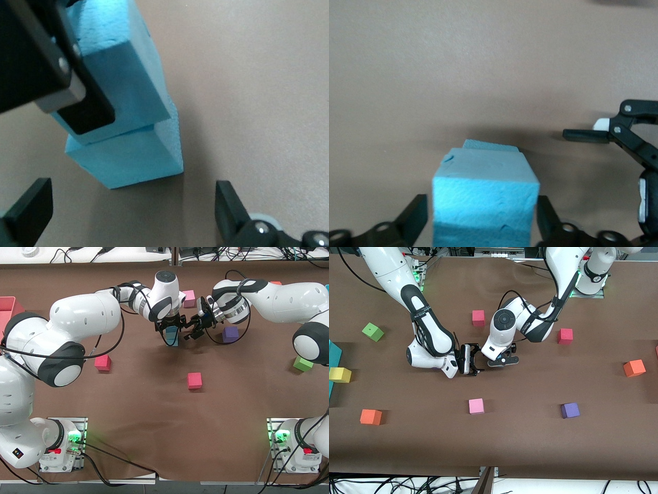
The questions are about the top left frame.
Measured from the fingertips in the gripper frame, the blue blocks at (120, 105) lies 0.7 cm to the left, 5.0 cm up and 0.9 cm back.
